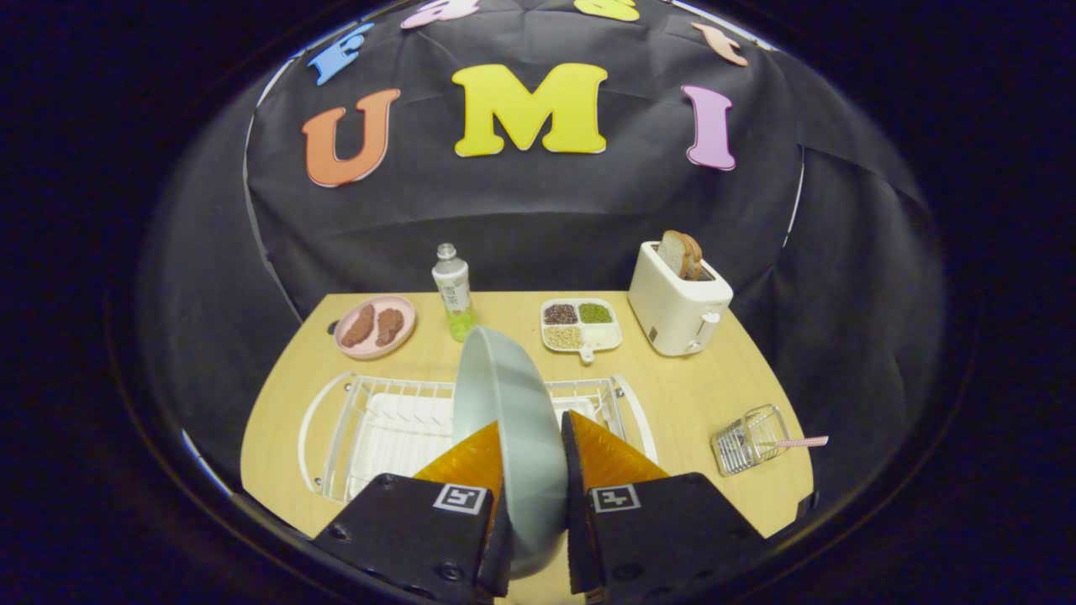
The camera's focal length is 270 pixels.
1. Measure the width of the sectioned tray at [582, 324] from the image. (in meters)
0.167 m
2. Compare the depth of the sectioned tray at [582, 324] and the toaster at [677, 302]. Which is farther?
the sectioned tray
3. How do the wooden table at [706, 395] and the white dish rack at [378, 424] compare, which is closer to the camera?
the white dish rack
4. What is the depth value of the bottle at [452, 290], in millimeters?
469 mm
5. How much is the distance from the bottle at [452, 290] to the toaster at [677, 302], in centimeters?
40.1 cm
